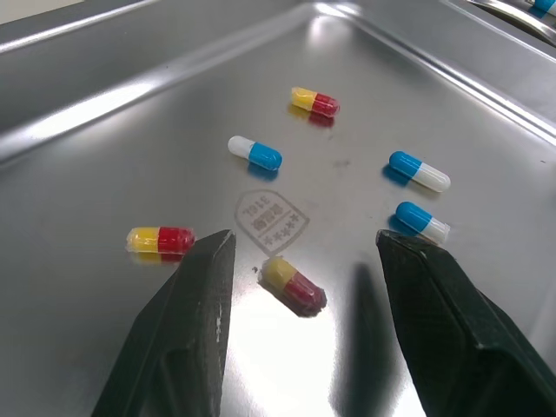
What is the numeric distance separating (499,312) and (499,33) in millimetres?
156

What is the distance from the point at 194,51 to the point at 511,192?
14.5 centimetres

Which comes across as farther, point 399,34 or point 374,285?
point 399,34

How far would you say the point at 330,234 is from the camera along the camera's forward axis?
4.47 inches

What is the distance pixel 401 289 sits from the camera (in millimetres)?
95

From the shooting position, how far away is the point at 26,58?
0.112m

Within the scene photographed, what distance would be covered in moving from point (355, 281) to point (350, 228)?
0.019 meters

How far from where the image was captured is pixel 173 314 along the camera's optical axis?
6.4 centimetres

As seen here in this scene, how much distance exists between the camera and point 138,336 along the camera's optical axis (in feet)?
0.204

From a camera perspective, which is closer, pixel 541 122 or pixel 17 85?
pixel 17 85

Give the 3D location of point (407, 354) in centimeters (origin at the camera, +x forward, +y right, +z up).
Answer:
(9.2, 3.4, -3.9)

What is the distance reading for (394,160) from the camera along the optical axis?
0.425 feet

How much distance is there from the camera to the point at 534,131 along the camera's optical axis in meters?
0.158

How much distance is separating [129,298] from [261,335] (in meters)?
0.038

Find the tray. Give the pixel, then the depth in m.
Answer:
(105, 147), 0.120 m

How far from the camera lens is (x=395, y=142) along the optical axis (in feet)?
0.466

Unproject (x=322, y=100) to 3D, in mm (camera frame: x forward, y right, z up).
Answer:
(140, 18, 44)

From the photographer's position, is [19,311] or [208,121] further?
[208,121]
